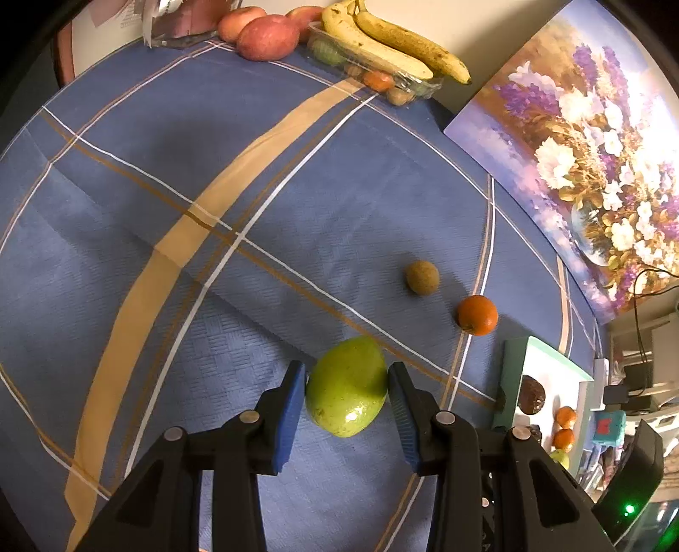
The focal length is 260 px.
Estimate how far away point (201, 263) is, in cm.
14.5
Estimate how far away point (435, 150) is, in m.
0.261
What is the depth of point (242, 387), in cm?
13.9
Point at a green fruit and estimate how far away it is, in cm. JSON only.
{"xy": [347, 382], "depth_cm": 10.8}
